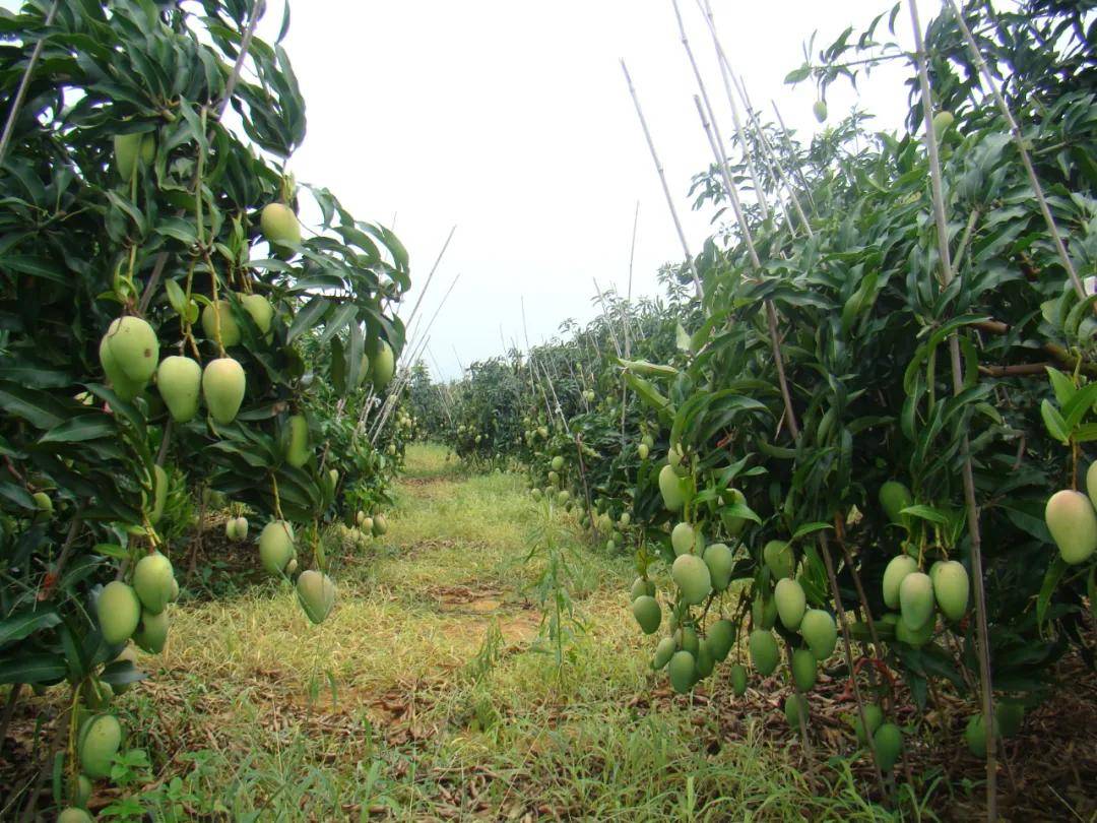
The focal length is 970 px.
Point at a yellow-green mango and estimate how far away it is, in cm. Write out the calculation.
Position in the image: (180, 386)
Endpoints: (176, 355), (184, 422)
Size in the image = √((184 − 176)² + (422 − 355)²) = 67 px
True size ≈ 12.2 cm
Depth = focal length × true size ÷ size in the image = 970 × 12.2 ÷ 67 = 176.6 cm
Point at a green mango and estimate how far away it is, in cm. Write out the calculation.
Position in the image: (223, 388)
Endpoints: (223, 358), (223, 425)
Size in the image = 425 − 358 = 67 px
True size ≈ 12.2 cm
Depth = focal length × true size ÷ size in the image = 970 × 12.2 ÷ 67 = 176.6 cm
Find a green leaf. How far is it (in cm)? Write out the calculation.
Position in the image: (80, 429)
Endpoints: (39, 440), (113, 423)
Size in the image = √((113 − 39)² + (440 − 423)²) = 76 px
True size ≈ 13.9 cm
Depth = focal length × true size ÷ size in the image = 970 × 13.9 ÷ 76 = 177.4 cm
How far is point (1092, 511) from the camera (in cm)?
159.1
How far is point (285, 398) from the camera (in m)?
2.023
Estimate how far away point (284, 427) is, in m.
1.991
